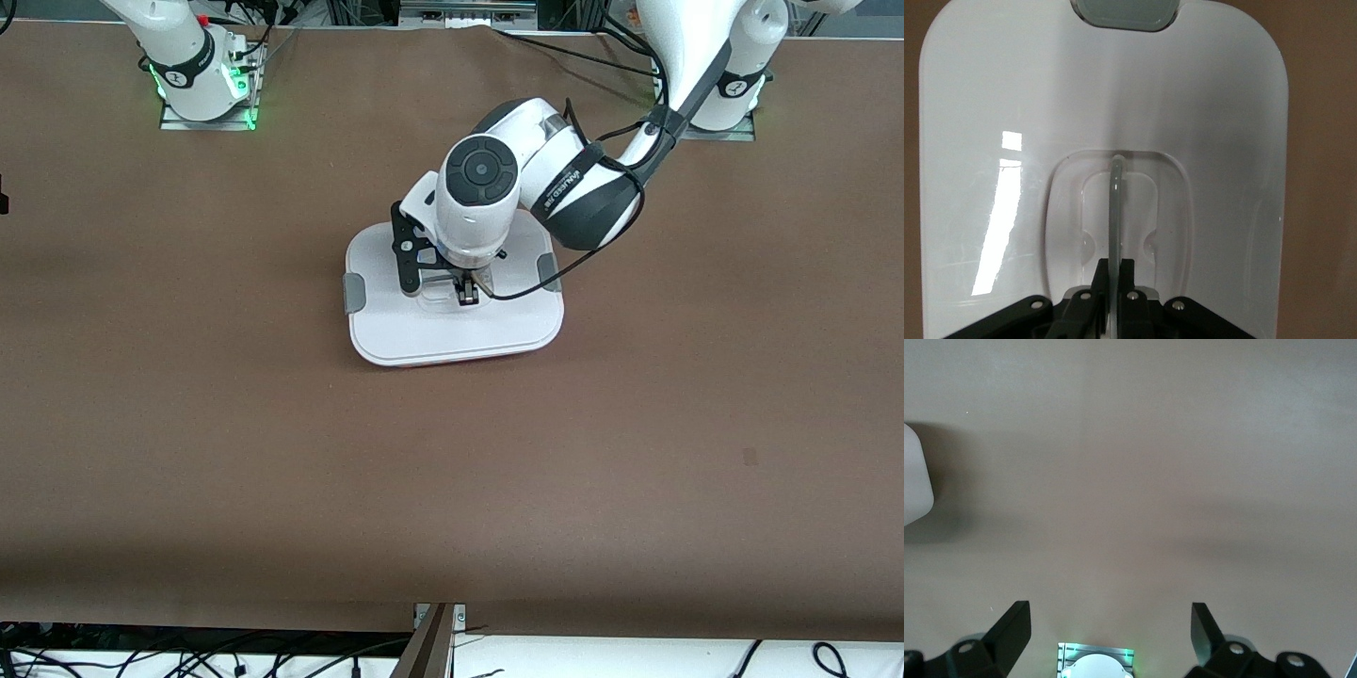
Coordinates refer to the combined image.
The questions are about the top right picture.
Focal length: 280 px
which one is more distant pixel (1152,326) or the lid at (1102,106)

The lid at (1102,106)

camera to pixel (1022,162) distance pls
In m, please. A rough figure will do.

0.20 metres

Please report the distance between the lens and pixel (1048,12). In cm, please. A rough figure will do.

18 centimetres

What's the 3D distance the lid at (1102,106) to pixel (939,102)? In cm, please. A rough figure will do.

11 centimetres

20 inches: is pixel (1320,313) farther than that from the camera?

No

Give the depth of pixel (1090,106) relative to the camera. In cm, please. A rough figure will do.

20 centimetres

